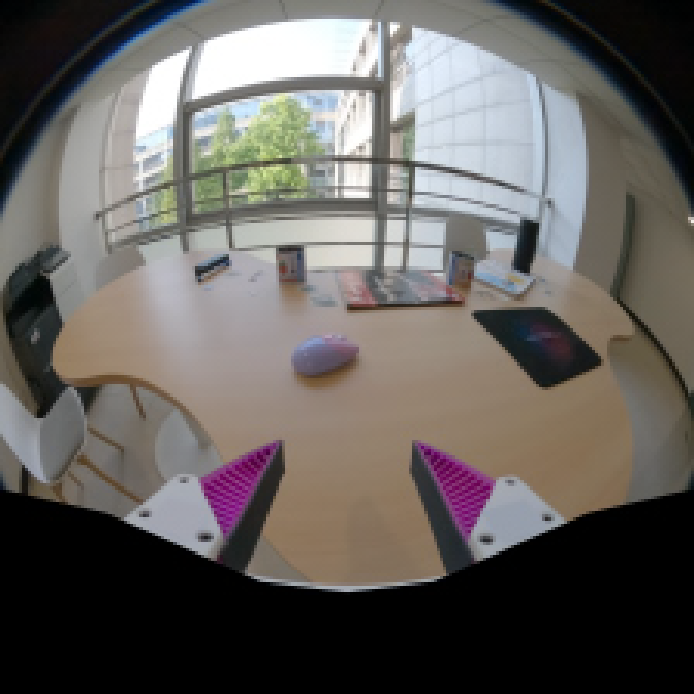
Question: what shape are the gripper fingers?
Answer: They're wedge-shaped, tapering to a point at the tips.

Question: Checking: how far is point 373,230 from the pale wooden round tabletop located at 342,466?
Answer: As the crow flies, point 373,230 to the pale wooden round tabletop located at 342,466 is 1.917 meters.

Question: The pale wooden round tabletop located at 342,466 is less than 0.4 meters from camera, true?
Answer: yes

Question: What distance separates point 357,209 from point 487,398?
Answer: As the crow flies, point 357,209 to point 487,398 is 1.814 meters.

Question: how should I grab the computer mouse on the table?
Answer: Grip gently across its sides.

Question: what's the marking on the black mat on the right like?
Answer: It has a reddish and bluish design in the middle of the black surface.

